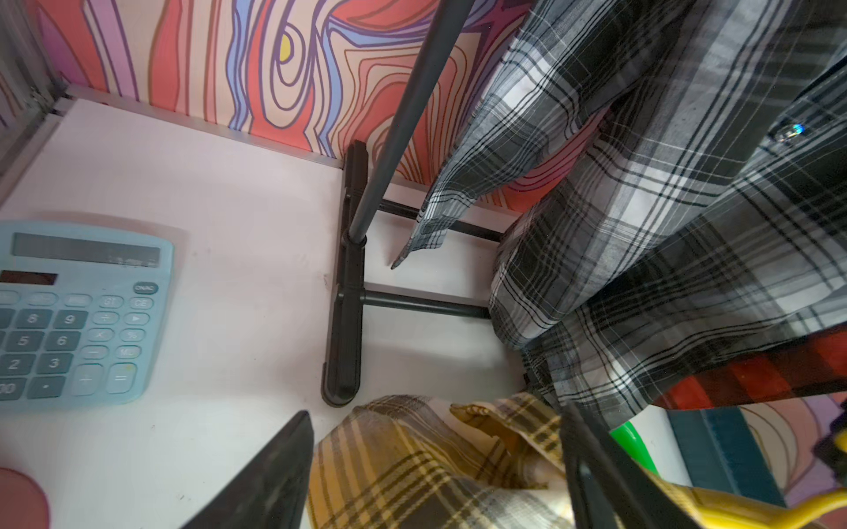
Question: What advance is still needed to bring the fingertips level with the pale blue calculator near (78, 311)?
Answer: about 15.1 cm

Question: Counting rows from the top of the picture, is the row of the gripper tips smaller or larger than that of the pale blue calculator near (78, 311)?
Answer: larger

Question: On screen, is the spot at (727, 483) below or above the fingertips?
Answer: below

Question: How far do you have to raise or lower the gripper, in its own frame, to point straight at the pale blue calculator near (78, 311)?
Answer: down by 6.6 cm

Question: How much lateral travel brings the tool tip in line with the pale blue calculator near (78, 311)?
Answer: left by 30.4 cm

